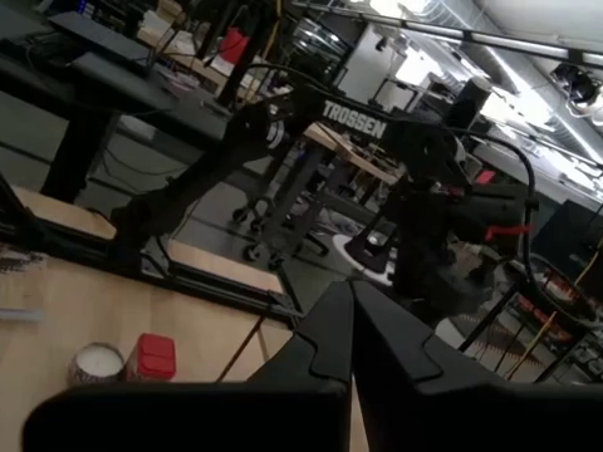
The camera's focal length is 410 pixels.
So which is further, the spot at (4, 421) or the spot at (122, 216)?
the spot at (122, 216)
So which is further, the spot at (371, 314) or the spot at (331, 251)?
the spot at (331, 251)
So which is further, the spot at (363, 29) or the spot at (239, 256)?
the spot at (363, 29)
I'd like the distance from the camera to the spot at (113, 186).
2.50 m
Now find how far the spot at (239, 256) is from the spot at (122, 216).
2.12 m
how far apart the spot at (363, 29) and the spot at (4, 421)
5.67 m
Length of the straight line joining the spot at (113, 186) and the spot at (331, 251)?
1.88 m
